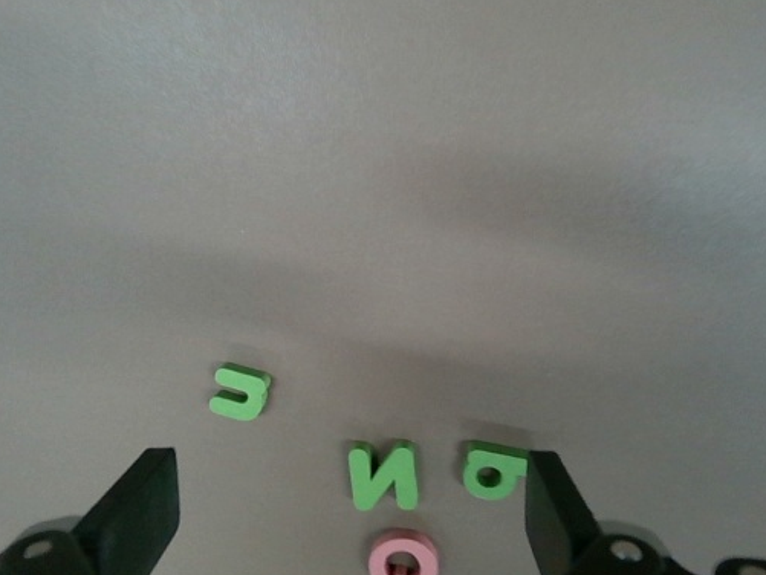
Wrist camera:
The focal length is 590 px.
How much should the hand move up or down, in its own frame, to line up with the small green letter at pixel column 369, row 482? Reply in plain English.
For the arm to point straight at the small green letter at pixel column 369, row 482, its up/down shift in the gripper's own frame is 0.05 m down.
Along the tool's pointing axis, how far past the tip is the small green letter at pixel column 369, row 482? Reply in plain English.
The forward offset of the small green letter at pixel column 369, row 482 from the gripper's fingertips along the tool axis is 0.11 m.
